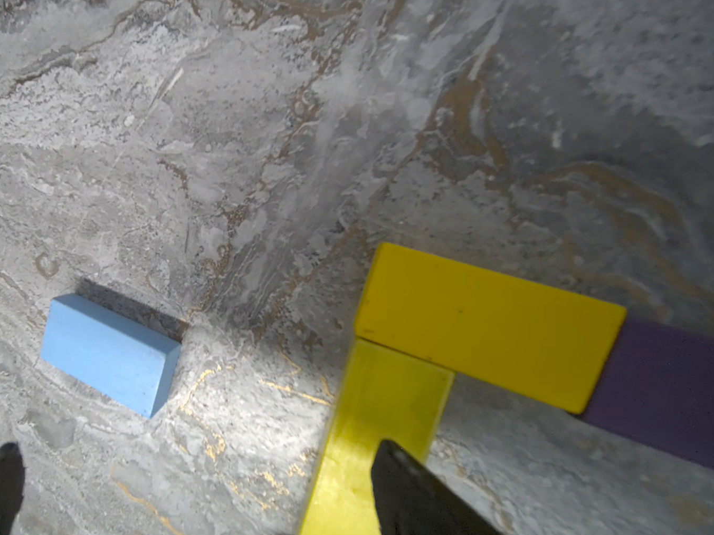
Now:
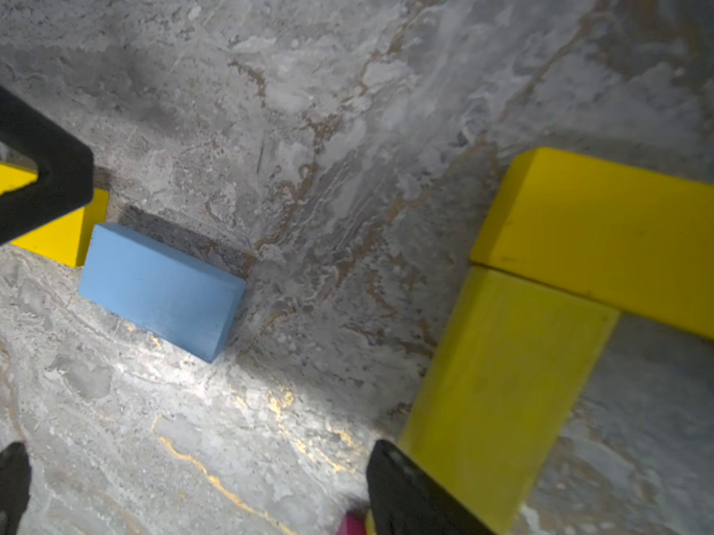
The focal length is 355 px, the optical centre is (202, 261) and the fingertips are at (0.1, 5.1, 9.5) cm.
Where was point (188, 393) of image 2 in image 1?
[139, 441]
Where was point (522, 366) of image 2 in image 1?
[388, 419]
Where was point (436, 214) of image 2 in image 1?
[325, 288]
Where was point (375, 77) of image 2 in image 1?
[271, 176]
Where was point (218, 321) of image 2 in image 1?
[154, 382]
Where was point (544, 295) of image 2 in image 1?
[399, 360]
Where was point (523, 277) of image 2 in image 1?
[382, 345]
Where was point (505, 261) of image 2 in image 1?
[367, 332]
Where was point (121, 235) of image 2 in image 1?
[72, 308]
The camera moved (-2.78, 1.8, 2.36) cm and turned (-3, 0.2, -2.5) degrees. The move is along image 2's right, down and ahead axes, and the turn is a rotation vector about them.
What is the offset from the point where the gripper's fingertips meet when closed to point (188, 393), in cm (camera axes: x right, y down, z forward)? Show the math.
Match in image 1: (139, 441)
Lens distortion: small
Without the rotation = (139, 441) rotated by (3, -0.2, 2.5) degrees = (132, 415)
Shift in x = 132 - 188 = -56 px
Pixels from centre = 132 - 202 = -70 px
Depth = (focal length × move right - pixels from centre × move ahead) / shift = (355 × (-2.78) - (-70) × 2.36) / (-56) = (-986.9 - (-165.2)) / (-56) = -821.7 / (-56) = 14.7 cm
Right of the camera ≈ -0.6 cm
Down from the camera ≈ 5.1 cm
Offset = (right, down, depth) - fingertips = (-0.6, 5.1, 14.7) - (0.1, 5.1, 9.5) = (-0.7, 0.0, 5.2) cm
Between the fingers? no
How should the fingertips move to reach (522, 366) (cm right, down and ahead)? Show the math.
Match in image 1: (388, 419)
Lens distortion: small
Without the rotation = (388, 419) rotated by (3, -0.2, 2.5) degrees = (376, 405)
Shift in x = 376 - 522 = -146 px
Pixels from centre = 376 - 202 = 174 px
Depth = (focal length × move right - pixels from centre × move ahead) / shift = (355 × (-2.78) - 174 × 2.36) / (-146) = (-986.9 - 410.64) / (-146) = -1397.54 / (-146) = 9.6 cm
Right of the camera = (x - centre x) × depth / focal length = (522 - 202) × 9.6 / 355 = 8.7 cm
Down from the camera = (y - centre y) × depth / focal length = (366 - 261) × 9.6 / 355 = 2.8 cm
Offset = (right, down, depth) - fingertips = (8.7, 2.8, 9.6) - (0.1, 5.1, 9.5) = (8.6, -2.3, 0.1) cm
Between the fingers? no
